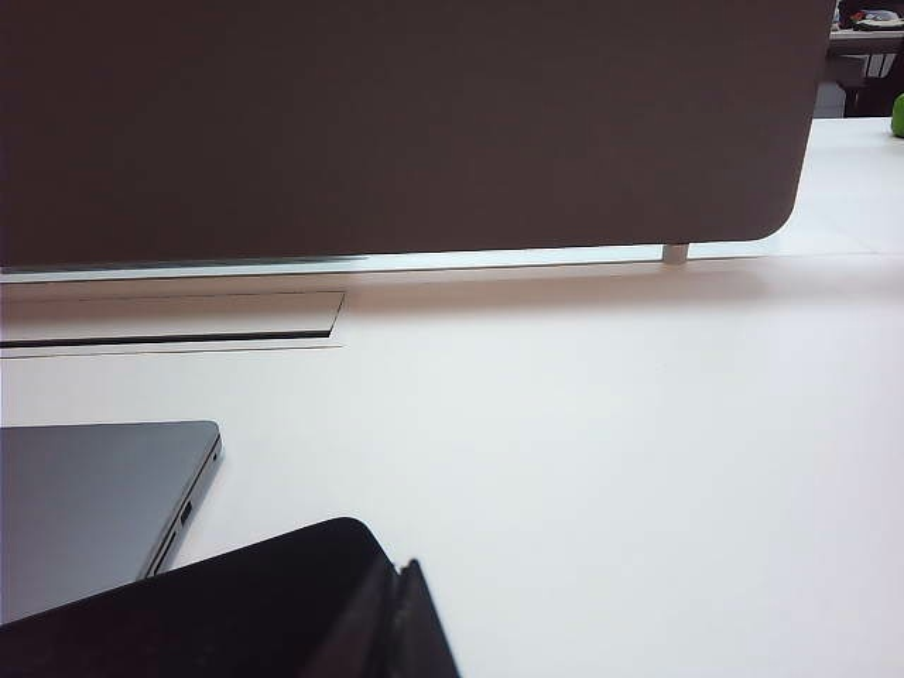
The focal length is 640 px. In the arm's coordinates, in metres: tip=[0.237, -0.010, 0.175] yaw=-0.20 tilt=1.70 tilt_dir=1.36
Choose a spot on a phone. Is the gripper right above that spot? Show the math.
Phone: pixel (199, 609)
Going straight down, the gripper lands: below the picture
Offset right in the picture ≈ -0.099 m
Offset up in the picture ≈ 0.116 m
Picture right, in the arm's axes = (cos(yaw), sin(yaw)) = (cos(-0.20), sin(-0.20)) = (0.980, -0.199)
Picture up, in the arm's axes = (-sin(yaw), cos(yaw)) = (0.199, 0.980)
Move = offset right × picture right + offset up × picture up = -0.099 × (0.980, -0.199) + 0.116 × (0.199, 0.980) = (-0.074, 0.133) m
Target = tip + move = (0.237, -0.010) + (-0.074, 0.133) = (0.163, 0.123) m
Distance to move = √((-0.074)² + 0.133²) = 0.152 m
Lined up (within 0.02 m)? 0.152 ≥ 0.02, so no
